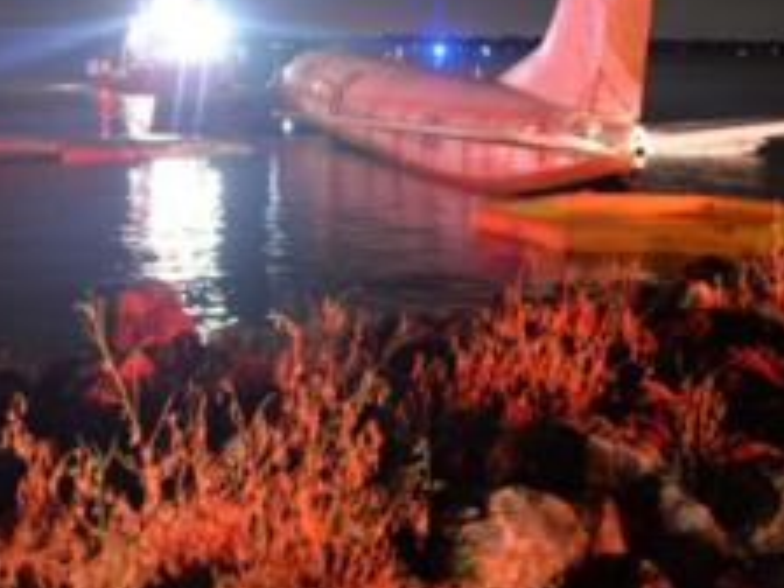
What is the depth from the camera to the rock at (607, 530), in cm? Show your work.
Opposite edges: (606, 498), (611, 556)
Actual span across the view ≈ 25.5 cm
Span in the image = √((611 - 606)² + (556 - 498)²) = 58 px
Focal length ≈ 1310 px
Distance = focal length · actual span / span in the image = 1310 · 25.5 / 58 = 575.9 cm
